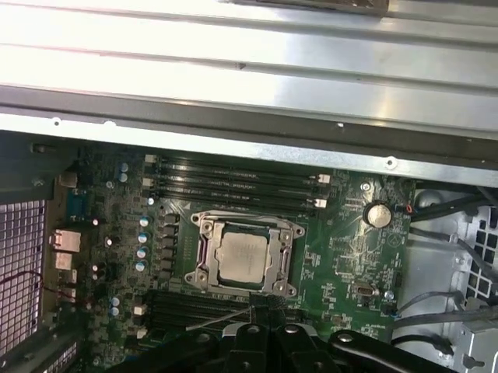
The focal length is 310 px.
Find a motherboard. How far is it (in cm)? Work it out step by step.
Location: (173, 236)
Opposite edges: (57, 253), (399, 290)
Size in pixels = sqrt((399 - 57)**2 + (290 - 253)**2) = 344 px
Real size ~ 30.5 cm
Distance from the camera = focal length * real size / size in pixels = 310 * 30.5 / 344 = 27.5 cm
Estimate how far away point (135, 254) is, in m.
0.29
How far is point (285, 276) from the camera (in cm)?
27.9
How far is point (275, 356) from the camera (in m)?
0.11
